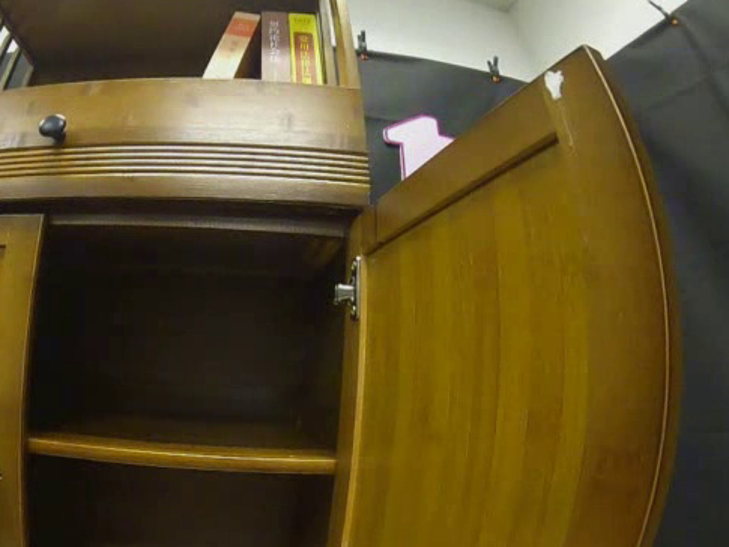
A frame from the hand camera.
the spot at pixel 251,197 depth from viewpoint - 388 millimeters.
the spot at pixel 313,456 depth from viewpoint - 391 millimeters.
the spot at pixel 29,38 depth from viewpoint - 709 millimeters.
the spot at pixel 131,340 depth from viewpoint - 709 millimeters.
the spot at pixel 469,448 depth from viewpoint - 220 millimeters.
the spot at pixel 8,457 depth from viewpoint - 293 millimeters.
sensor-to-spot at pixel 113,302 distance - 717 millimeters.
